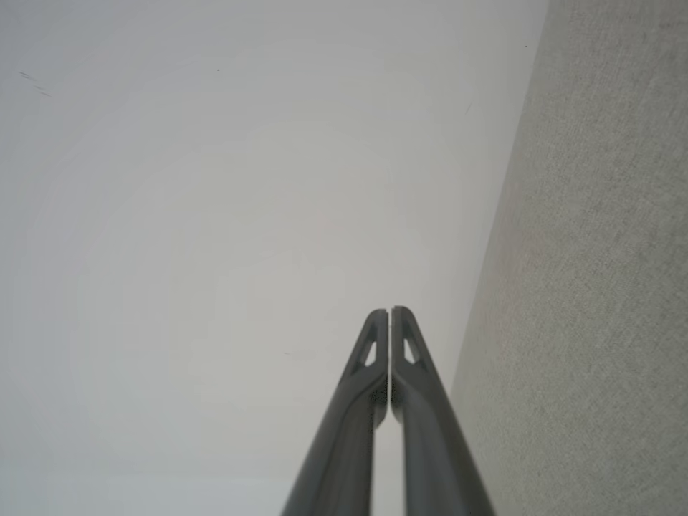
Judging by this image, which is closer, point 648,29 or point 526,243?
point 648,29

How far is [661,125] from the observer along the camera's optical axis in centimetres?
14.7

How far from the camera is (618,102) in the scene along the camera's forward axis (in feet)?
0.586

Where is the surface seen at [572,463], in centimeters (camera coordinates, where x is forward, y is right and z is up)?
(20.8, 14.5, -13.1)

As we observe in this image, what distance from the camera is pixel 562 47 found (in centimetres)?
25.2

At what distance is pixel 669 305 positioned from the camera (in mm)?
141

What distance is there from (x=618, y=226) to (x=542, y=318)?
101mm

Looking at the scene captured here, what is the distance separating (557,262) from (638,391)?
0.101m

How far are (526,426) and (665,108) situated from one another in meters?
0.244

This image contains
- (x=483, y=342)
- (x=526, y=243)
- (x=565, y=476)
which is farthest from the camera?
(x=483, y=342)

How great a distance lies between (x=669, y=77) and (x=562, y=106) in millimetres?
104

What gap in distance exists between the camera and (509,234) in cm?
33.6

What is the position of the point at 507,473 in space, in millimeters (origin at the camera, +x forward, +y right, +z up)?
(305, 148, -196)

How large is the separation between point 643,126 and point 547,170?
0.101 meters

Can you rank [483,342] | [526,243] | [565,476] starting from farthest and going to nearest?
1. [483,342]
2. [526,243]
3. [565,476]

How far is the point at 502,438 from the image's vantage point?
319 millimetres

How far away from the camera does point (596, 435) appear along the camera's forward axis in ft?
0.615

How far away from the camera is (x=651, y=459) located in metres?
0.148

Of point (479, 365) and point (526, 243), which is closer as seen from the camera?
point (526, 243)

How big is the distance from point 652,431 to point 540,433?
11.3cm

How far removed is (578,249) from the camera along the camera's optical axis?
0.688 feet

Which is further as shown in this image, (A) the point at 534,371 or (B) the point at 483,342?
(B) the point at 483,342

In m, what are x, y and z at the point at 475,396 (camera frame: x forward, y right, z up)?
(0.410, 0.158, -0.167)
